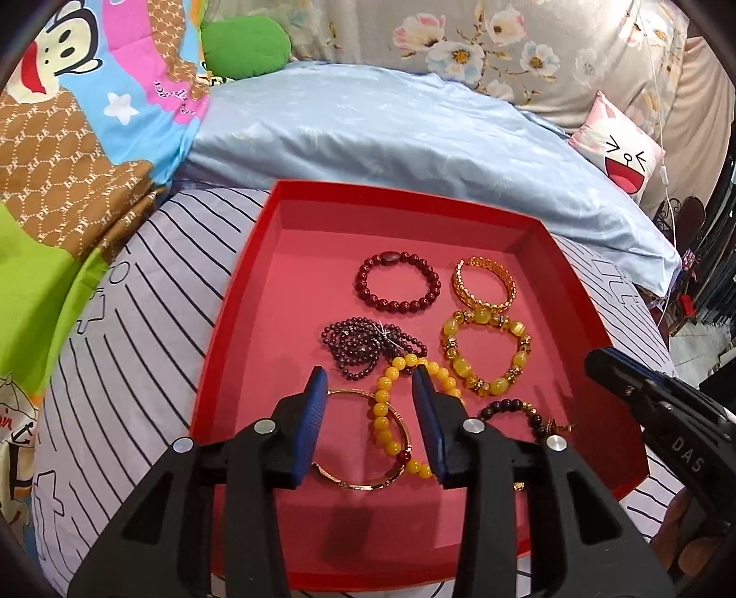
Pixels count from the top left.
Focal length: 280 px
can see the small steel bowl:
Nope.
the pale blue quilt seen at column 391, row 134 distance to camera:
0.338 m.
nearer to lens (the surface at column 551, row 355 / the surface at column 393, row 108):
The surface at column 551, row 355.
red tray (x, y):
column 239, row 294
